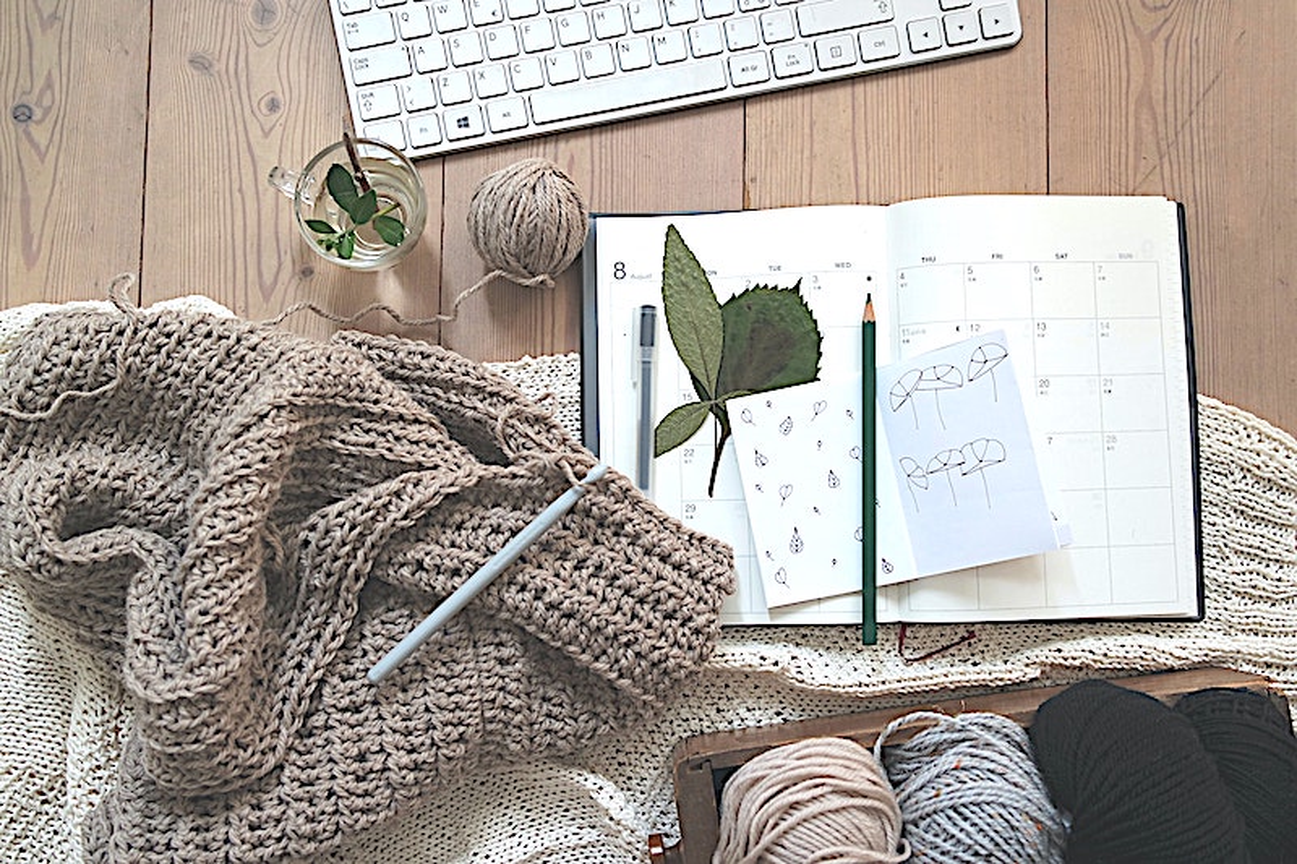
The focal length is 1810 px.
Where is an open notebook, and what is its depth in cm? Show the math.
Location: (928, 299)
Endpoints: (587, 294), (1195, 440)
Size in the image = sqrt((1195 - 587)^2 + (440 - 294)^2) = 625 px
Actual size: about 32.2 cm
Depth = focal length * actual size / size in the image = 1810 * 32.2 / 625 = 93.3 cm
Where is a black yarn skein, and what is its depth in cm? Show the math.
Location: (1134, 780)
Endpoints: (1043, 704), (1244, 863)
Size in the image = sqrt((1244 - 1043)^2 + (863 - 704)^2) = 256 px
Actual size: about 11.8 cm
Depth = focal length * actual size / size in the image = 1810 * 11.8 / 256 = 83.4 cm
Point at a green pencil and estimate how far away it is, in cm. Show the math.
Location: (868, 479)
Endpoints: (868, 294), (871, 644)
Size in the image = sqrt((871 - 868)^2 + (644 - 294)^2) = 350 px
Actual size: about 17.8 cm
Depth = focal length * actual size / size in the image = 1810 * 17.8 / 350 = 92.1 cm
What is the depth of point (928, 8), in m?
0.953
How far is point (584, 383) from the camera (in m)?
0.938
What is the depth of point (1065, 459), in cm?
93.0
